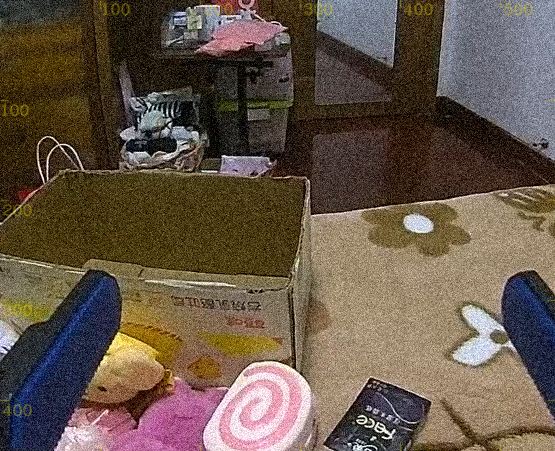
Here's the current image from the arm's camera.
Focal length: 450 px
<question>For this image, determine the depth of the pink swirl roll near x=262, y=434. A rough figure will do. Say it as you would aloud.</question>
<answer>twenty-four centimetres</answer>
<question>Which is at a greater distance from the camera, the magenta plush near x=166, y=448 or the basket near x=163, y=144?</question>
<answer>the basket</answer>
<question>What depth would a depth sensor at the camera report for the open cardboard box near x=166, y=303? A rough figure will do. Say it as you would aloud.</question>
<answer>twenty-seven centimetres</answer>
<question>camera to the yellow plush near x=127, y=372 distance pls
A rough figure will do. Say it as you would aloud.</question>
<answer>twenty-five centimetres</answer>
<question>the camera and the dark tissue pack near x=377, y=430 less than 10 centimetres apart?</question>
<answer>no</answer>
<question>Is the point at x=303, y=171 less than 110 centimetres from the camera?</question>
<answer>no</answer>
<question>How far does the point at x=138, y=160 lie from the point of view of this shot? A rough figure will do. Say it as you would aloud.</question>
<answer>one hundred twenty-four centimetres</answer>
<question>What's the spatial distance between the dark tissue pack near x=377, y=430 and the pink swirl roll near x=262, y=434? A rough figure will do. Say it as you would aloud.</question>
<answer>seven centimetres</answer>
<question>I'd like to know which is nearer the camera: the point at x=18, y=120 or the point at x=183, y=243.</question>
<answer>the point at x=183, y=243</answer>
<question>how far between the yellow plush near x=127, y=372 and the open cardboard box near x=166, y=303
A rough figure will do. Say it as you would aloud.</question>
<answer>five centimetres</answer>
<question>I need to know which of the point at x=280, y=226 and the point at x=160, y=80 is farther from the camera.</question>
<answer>the point at x=160, y=80</answer>
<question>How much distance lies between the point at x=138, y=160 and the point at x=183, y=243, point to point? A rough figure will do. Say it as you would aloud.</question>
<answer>ninety centimetres</answer>
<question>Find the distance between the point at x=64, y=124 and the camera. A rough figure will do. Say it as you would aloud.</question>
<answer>one hundred thirty-four centimetres</answer>
